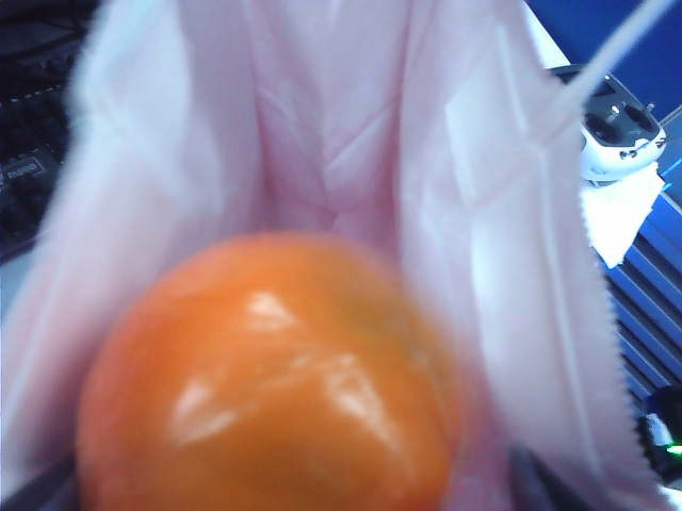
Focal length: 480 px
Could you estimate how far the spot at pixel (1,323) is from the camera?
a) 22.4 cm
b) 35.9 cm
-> b
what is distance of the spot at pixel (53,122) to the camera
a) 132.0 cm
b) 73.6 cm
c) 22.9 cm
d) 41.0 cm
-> d
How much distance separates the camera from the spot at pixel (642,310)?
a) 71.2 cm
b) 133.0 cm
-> a
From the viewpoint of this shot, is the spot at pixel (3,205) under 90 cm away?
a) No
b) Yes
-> b
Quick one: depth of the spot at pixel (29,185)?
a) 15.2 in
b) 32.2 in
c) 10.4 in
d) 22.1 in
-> a
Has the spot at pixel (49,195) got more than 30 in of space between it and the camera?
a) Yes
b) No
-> b
